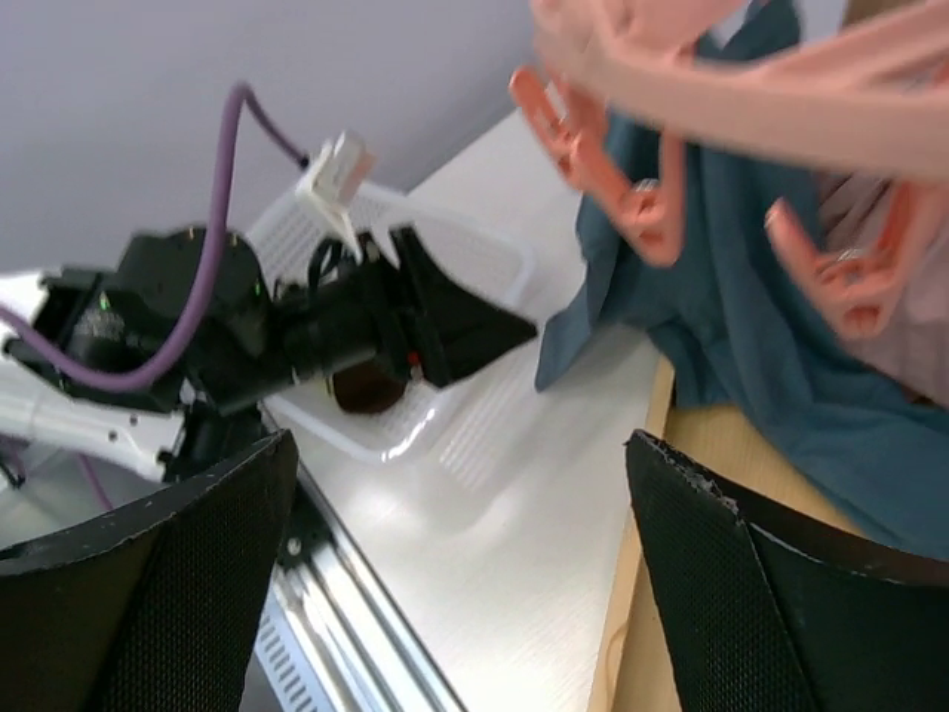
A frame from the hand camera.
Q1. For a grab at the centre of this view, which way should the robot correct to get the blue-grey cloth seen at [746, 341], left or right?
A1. right

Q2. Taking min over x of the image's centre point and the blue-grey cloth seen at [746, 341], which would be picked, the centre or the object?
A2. the centre

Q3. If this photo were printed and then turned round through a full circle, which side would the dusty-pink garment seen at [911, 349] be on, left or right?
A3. right

